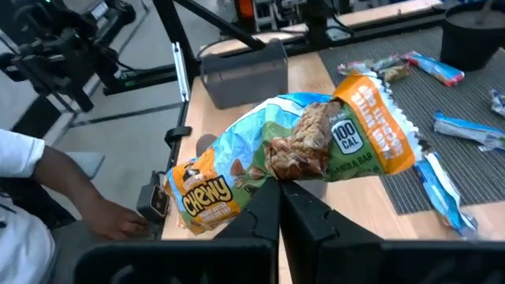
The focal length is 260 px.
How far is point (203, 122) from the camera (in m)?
0.625
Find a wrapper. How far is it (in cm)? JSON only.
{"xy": [446, 73], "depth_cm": 52.1}
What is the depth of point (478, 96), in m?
0.484
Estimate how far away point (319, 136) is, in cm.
9.9
